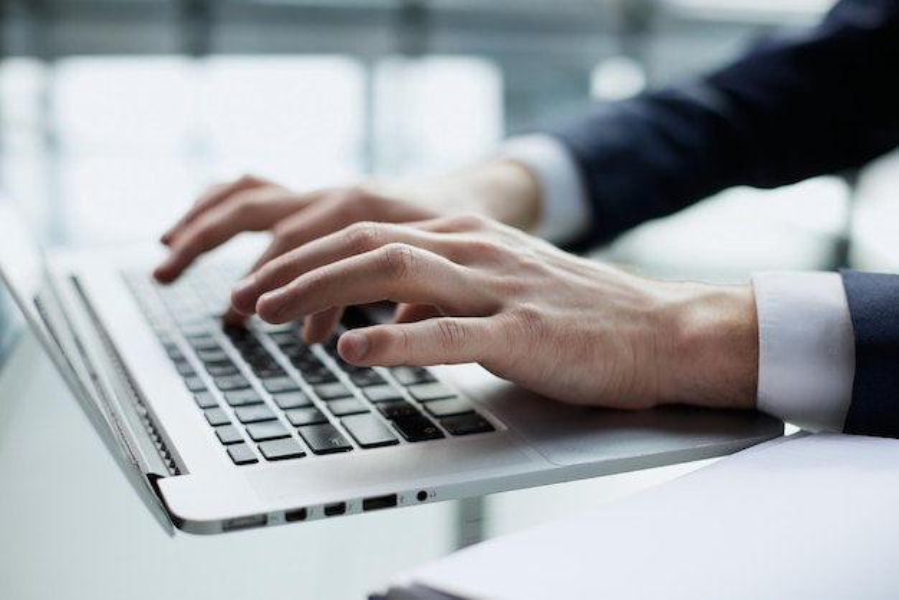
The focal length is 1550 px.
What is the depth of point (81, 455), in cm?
67.6
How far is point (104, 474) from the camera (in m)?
0.657
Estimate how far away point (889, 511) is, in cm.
54.4
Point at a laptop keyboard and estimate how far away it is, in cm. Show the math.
Position in the image: (292, 381)
Edges: (125, 280), (493, 429)
Apparent span = sqrt((493 - 125)^2 + (429 - 280)^2) = 397 px
Real span: about 17.0 cm
Distance from the camera = focal length * real span / apparent span = 1550 * 17.0 / 397 = 66.4 cm
